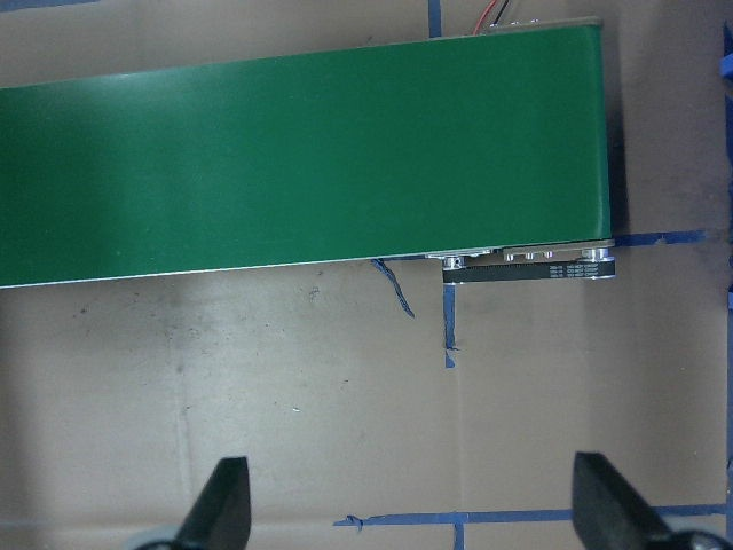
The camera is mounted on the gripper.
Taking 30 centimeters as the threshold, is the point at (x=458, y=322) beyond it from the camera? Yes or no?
yes

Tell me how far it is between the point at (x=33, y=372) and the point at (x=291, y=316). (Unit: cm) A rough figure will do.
around 25 centimeters

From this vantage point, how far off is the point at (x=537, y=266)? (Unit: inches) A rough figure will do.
around 15 inches

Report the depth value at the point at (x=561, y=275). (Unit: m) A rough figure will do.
around 0.39 meters

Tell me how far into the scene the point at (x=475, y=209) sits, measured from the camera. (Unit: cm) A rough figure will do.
around 38 centimeters

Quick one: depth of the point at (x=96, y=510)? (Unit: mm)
around 499 millimeters

